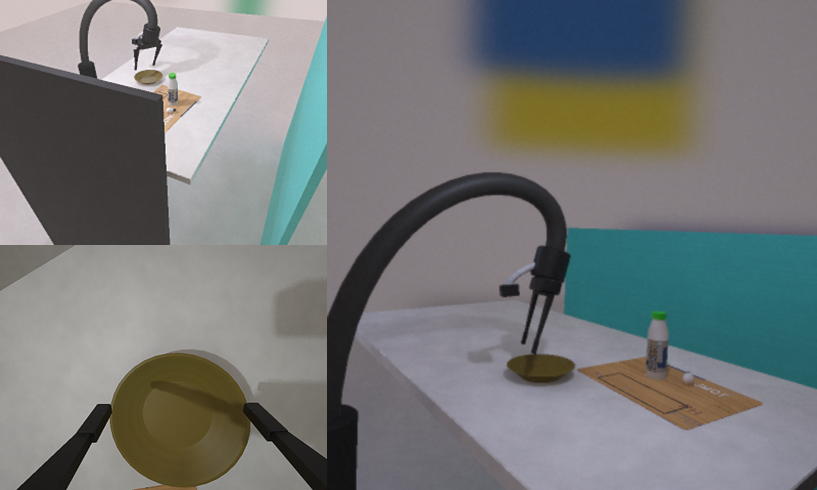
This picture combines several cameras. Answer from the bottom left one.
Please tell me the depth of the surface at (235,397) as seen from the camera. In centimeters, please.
13.9 centimeters.
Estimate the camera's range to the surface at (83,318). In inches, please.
6.7 inches from the camera.
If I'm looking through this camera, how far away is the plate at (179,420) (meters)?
I'd estimate 0.165 meters.
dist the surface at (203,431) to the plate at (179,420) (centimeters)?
Estimated: 3.0 centimeters.
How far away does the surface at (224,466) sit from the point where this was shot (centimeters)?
Roughly 14.5 centimeters from the viewpoint.
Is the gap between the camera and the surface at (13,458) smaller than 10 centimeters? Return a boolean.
false
